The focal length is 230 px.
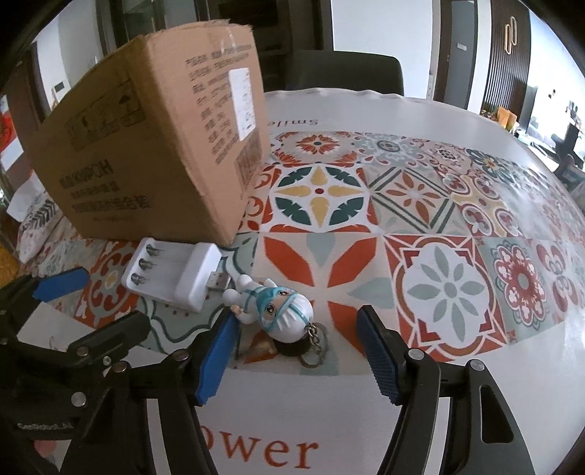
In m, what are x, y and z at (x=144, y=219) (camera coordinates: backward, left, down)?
(-0.144, 0.116, -0.025)

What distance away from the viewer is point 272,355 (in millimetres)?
115

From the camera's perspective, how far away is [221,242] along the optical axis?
156 millimetres

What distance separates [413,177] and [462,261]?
0.351ft

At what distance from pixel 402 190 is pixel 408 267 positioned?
0.286ft

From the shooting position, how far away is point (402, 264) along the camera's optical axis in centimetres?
14.3

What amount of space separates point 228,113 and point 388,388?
0.170 m

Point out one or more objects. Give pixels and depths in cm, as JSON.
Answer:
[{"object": "cardboard box", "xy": [153, 145], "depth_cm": 8.9}, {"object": "dark chair", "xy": [347, 73], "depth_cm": 53.5}, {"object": "round table", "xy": [420, 109], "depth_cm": 36.6}]

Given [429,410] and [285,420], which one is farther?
[285,420]

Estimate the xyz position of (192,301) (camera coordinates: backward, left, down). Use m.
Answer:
(-0.125, 0.063, 0.030)

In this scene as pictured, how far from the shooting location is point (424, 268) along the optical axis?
14.0cm

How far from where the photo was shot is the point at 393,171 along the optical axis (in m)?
0.212

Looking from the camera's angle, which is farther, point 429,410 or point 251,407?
point 251,407

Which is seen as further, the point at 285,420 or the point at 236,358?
the point at 236,358

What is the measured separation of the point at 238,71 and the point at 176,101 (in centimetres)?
7.7

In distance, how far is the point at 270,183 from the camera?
8.22 inches

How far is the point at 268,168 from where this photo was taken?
22.7cm

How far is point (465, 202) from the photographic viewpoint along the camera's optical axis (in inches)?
6.99
